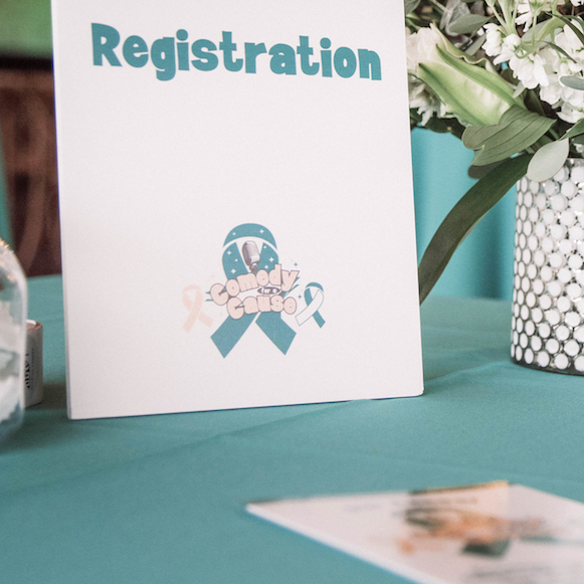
the white sign card at pixel [231, 157] camera depth (cm) ... 88
the green leaf at pixel [466, 219] depth value (cm) ... 97
